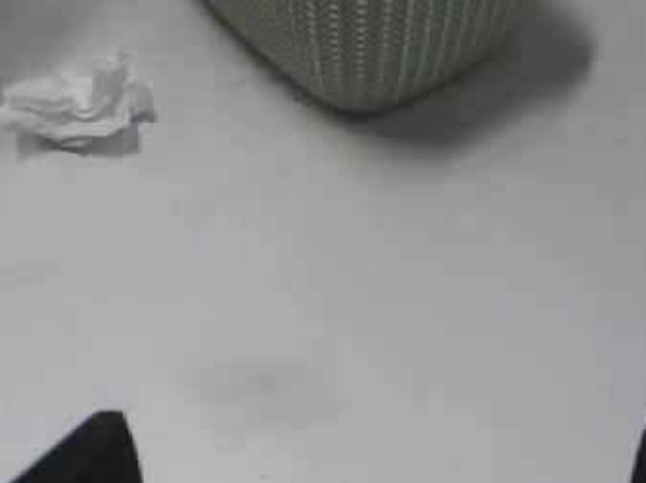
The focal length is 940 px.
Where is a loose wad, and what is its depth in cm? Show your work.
Location: (73, 96)
Edge pixels: (6, 128), (145, 84)
Span in the image = √((145 − 6)² + (128 − 84)²) = 146 px
Physical span ≈ 6.4 cm
Distance from the camera = focal length × physical span ÷ span in the image = 940 × 6.4 ÷ 146 = 41.2 cm
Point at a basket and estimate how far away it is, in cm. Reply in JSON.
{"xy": [359, 27], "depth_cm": 38.5}
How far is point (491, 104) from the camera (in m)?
0.453
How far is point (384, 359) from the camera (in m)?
0.369
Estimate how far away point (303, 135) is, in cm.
43.7
